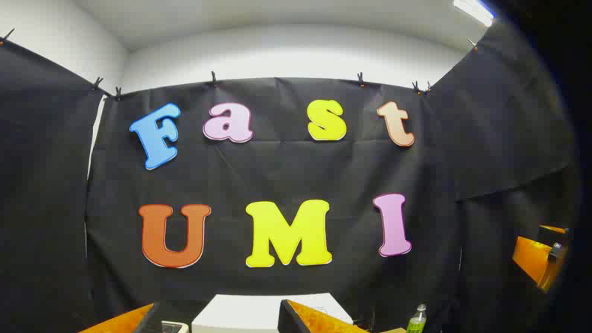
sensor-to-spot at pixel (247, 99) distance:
3.8 feet
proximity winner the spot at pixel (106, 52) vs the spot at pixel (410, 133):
the spot at pixel (410, 133)
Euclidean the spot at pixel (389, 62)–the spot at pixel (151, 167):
6.2 feet
